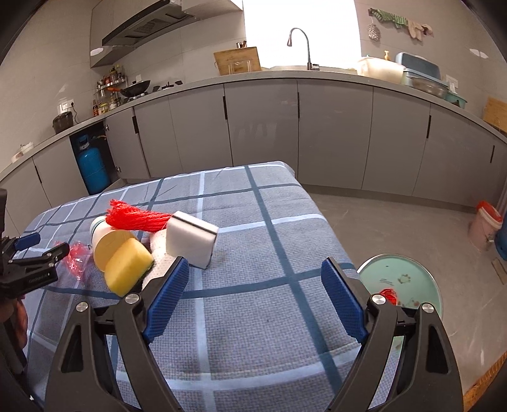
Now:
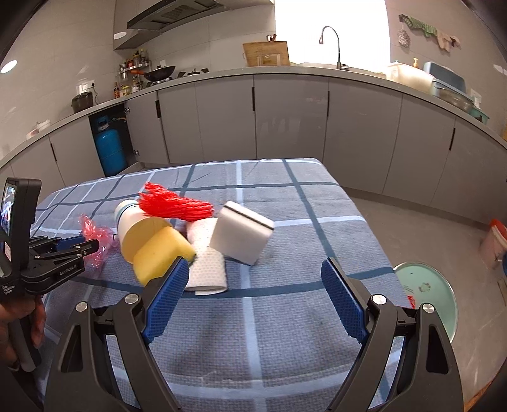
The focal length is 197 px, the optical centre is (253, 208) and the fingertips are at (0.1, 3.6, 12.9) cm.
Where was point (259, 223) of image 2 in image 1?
[204, 229]
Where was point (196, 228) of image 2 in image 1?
[157, 238]
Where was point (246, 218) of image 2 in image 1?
[191, 226]
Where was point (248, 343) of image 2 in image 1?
[198, 339]
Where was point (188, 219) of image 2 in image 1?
[150, 230]
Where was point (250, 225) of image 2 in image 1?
[194, 232]
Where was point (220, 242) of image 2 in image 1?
[173, 249]
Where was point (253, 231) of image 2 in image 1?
[198, 237]
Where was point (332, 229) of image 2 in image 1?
[285, 229]
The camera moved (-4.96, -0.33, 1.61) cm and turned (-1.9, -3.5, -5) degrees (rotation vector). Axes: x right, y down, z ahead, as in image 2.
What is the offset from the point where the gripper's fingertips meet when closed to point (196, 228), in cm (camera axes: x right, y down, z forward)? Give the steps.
In image 1: (157, 238)
Lens distortion: too large to triangulate
Depth by eye ≈ 24.3 cm
Right of the camera ≈ -7.4 cm
Down from the camera ≈ 2.6 cm
From the fingertips = (right, down, depth) − fingertips = (-7.4, 2.6, 24.3) − (0.1, 3.6, 12.9) = (-7.5, -1.0, 11.4) cm
Between the fingers? no
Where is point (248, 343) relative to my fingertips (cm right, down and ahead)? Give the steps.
In image 1: (198, 339)
Lens distortion: too large to triangulate
Depth by eye ≈ 14.4 cm
Right of the camera ≈ -0.5 cm
Down from the camera ≈ 12.0 cm
From the fingertips = (right, down, depth) − fingertips = (-0.5, 12.0, 14.4) − (0.1, 3.6, 12.9) = (-0.6, 8.4, 1.5) cm
Between the fingers? no
